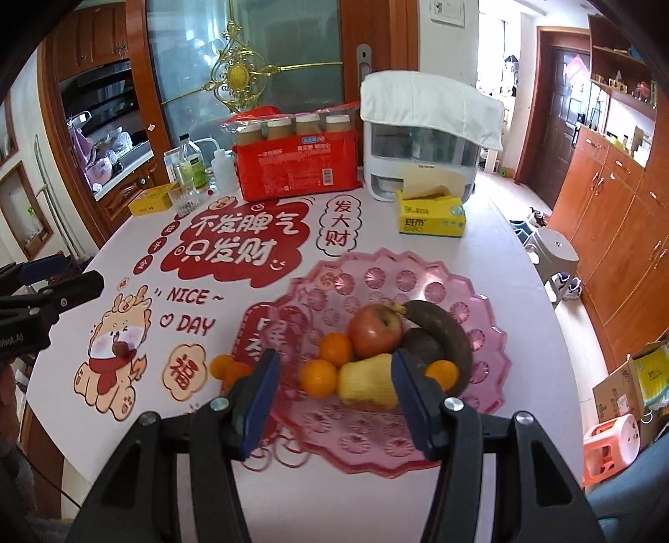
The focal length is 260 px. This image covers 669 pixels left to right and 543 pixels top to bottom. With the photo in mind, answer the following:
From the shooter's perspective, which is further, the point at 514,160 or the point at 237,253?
the point at 514,160

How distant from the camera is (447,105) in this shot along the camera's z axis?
35.7 cm

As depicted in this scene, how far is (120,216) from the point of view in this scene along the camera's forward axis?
45.30 inches

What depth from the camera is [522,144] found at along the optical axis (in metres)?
2.03

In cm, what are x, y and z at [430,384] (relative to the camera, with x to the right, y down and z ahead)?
(3.5, 3.6, 8.5)

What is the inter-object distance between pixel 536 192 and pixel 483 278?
9.549 feet

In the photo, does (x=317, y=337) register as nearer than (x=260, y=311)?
Yes

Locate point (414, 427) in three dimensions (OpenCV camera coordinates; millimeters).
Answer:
(27, 48, 75)

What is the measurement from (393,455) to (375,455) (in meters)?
0.02

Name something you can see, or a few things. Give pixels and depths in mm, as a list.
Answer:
- avocado-like dark fruit (422, 344): 266 mm
- yellow pear-shaped fruit (368, 382): 225 mm
- dark banana (443, 329): 274 mm
- apple (374, 329): 276 mm

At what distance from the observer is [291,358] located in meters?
0.27

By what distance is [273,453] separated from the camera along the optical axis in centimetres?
23.8

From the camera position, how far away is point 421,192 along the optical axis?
448 millimetres

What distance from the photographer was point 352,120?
0.49 m

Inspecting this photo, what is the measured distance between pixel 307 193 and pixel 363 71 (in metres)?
0.37

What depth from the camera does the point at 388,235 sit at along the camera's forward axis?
18.78 inches

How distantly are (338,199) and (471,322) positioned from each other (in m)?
0.42

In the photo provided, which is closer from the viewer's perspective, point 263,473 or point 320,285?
point 263,473
